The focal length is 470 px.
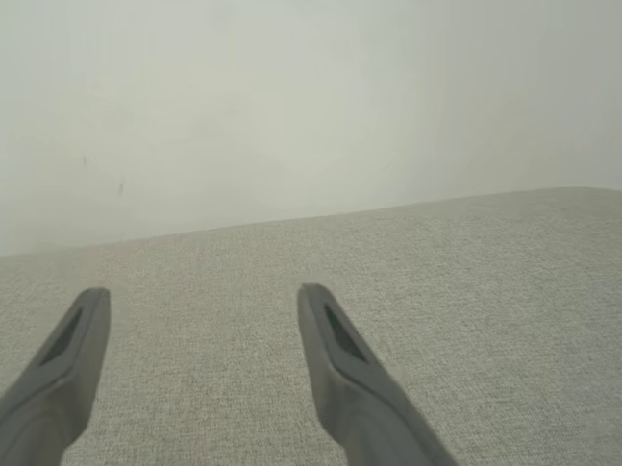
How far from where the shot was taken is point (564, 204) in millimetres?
426

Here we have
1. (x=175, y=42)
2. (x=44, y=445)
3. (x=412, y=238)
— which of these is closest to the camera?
(x=44, y=445)

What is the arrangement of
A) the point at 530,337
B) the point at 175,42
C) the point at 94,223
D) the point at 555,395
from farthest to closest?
the point at 94,223
the point at 175,42
the point at 530,337
the point at 555,395

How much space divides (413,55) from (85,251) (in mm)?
390

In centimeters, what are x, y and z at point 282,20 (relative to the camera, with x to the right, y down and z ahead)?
(-3.1, -21.4, 50.6)

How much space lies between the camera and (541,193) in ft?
1.536

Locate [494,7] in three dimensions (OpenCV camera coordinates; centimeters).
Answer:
(17.9, -22.4, 53.5)

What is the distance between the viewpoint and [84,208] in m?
0.544

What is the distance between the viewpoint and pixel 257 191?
1.868 ft

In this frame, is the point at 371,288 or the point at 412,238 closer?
the point at 371,288

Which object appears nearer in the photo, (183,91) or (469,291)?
(469,291)

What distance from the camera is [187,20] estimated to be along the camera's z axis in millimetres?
490

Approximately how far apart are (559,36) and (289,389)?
0.508 meters

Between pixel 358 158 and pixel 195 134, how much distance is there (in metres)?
0.187

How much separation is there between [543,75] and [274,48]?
0.288 m

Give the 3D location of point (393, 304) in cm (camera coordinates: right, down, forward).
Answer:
(4.6, 4.1, 27.6)

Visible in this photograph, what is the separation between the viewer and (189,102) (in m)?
0.520

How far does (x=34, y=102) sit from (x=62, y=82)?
40mm

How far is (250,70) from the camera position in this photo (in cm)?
51.8

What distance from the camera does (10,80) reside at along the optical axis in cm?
47.8

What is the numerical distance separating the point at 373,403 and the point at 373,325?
0.183 metres

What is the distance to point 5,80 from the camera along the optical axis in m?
0.477

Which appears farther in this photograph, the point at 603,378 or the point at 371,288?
the point at 371,288
